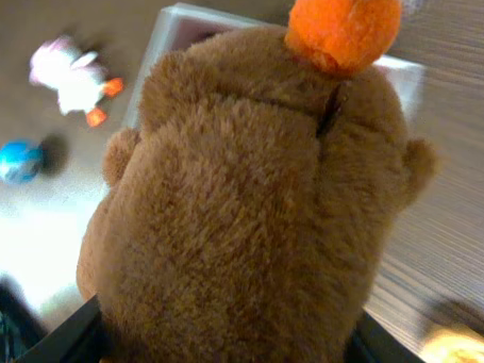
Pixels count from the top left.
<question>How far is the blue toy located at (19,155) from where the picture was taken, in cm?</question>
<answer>47.2cm.</answer>
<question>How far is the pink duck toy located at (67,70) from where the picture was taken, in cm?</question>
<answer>44.0cm.</answer>
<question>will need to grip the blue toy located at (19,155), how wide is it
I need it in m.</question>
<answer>0.057m.</answer>
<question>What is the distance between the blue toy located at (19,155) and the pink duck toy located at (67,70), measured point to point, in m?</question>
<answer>0.137m.</answer>
